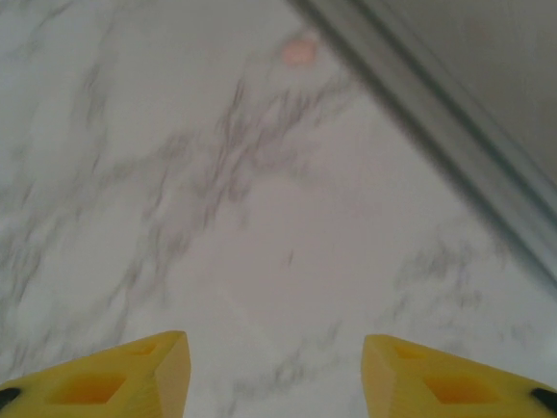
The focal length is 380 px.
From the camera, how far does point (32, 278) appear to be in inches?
10.08

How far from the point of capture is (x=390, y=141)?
23.3cm

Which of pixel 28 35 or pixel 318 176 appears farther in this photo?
pixel 28 35

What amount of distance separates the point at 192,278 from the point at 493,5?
9.36 inches

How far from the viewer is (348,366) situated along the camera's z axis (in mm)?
233

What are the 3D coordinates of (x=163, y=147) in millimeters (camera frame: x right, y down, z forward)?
(-77, -41, 248)

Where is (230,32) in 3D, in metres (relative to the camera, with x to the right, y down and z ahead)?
(-0.032, -0.117, 0.245)

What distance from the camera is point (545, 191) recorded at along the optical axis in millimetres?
229

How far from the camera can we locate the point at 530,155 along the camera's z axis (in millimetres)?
232

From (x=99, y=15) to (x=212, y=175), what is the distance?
0.14m

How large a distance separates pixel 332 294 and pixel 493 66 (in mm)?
170

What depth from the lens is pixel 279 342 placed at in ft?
0.78

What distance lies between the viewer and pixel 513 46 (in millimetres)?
210

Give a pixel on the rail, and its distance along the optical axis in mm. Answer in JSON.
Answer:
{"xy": [447, 125], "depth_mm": 232}

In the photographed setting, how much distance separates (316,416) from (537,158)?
0.21 meters

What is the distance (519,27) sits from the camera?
200 millimetres

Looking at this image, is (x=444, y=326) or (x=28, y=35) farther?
(x=28, y=35)
